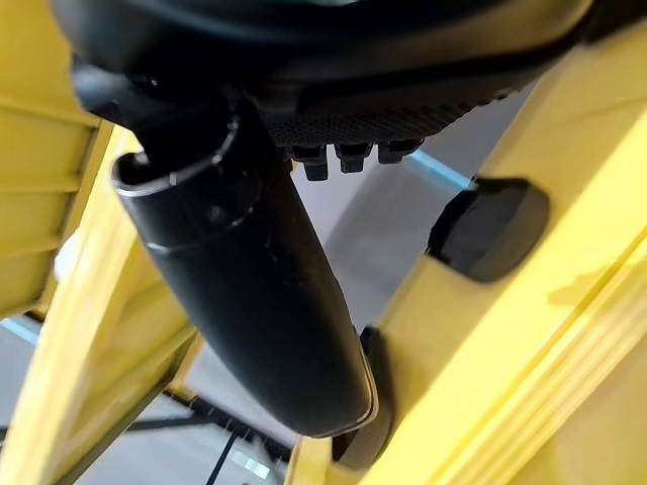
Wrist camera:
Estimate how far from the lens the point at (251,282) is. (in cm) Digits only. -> 6.2
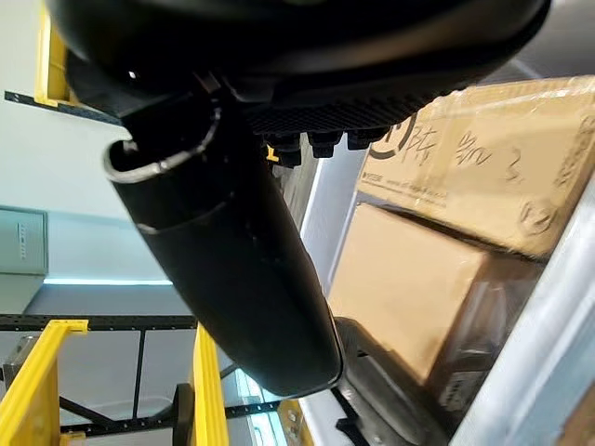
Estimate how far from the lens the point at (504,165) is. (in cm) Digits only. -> 25.5
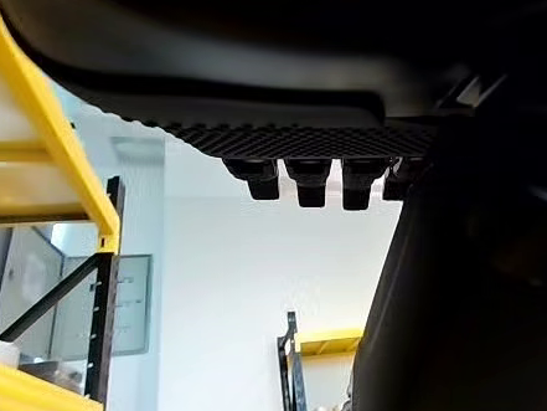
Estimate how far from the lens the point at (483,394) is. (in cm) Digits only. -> 5.3
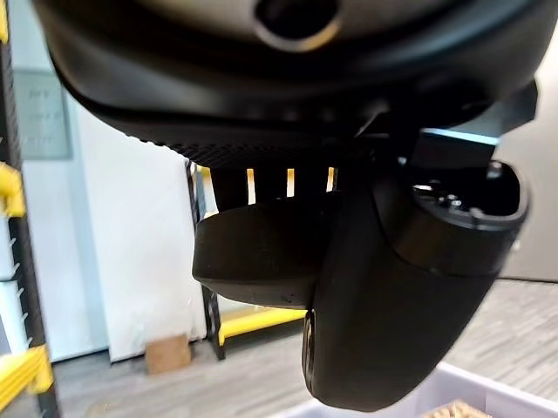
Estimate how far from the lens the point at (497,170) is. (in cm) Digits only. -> 6.0
